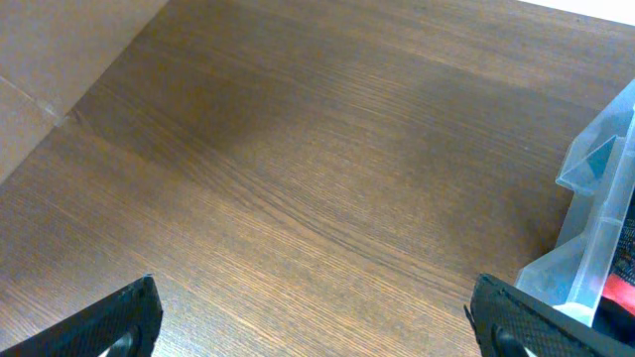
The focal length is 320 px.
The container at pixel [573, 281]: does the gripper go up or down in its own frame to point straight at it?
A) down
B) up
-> A
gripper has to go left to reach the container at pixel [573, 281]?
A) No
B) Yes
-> A
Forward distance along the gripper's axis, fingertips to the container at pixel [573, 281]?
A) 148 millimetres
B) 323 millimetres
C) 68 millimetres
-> C
